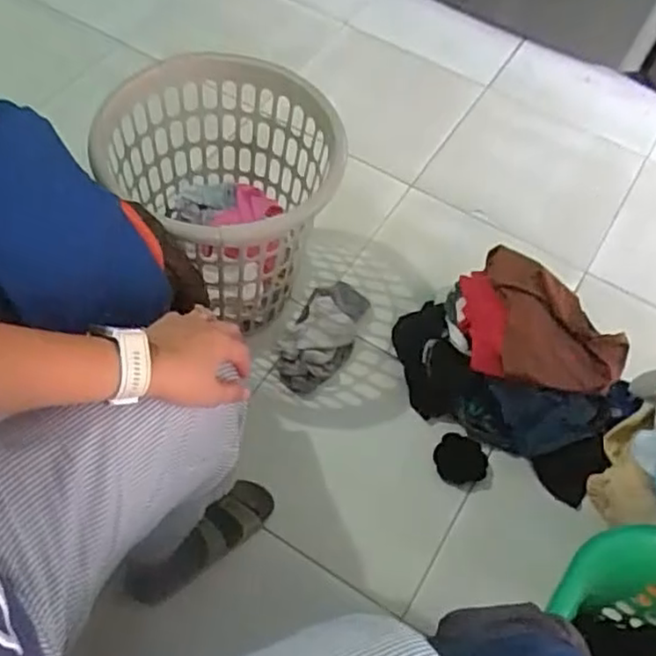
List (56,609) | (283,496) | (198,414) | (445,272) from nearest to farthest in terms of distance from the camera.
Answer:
(56,609)
(198,414)
(283,496)
(445,272)

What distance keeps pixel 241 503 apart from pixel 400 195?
2.472 ft

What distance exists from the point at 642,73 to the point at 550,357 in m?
1.011

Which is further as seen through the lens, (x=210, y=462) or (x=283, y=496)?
(x=283, y=496)

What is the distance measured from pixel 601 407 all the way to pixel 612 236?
453 mm

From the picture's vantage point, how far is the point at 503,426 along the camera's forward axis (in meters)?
1.135

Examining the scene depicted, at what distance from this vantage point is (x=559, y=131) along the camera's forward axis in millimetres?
1595

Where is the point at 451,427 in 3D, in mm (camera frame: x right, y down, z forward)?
(210, 172, 1173)

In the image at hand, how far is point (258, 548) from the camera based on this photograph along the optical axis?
3.419 feet

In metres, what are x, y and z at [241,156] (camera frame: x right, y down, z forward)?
(-0.155, -0.302, 1.211)

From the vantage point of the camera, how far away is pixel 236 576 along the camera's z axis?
101.3cm

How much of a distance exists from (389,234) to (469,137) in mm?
312

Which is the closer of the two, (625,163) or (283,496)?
(283,496)

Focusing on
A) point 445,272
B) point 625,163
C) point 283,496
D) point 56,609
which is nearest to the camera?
point 56,609

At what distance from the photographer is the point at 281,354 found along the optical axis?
119.7cm

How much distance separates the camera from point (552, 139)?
157.8 centimetres

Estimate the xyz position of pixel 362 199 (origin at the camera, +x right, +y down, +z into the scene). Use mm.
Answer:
(70, -268, 1447)

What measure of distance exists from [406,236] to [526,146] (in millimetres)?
372

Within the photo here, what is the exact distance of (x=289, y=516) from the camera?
107.9 cm

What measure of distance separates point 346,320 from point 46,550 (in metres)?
0.796

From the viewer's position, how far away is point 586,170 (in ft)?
4.973

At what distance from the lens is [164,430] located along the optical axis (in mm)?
606

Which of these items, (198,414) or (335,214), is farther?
(335,214)
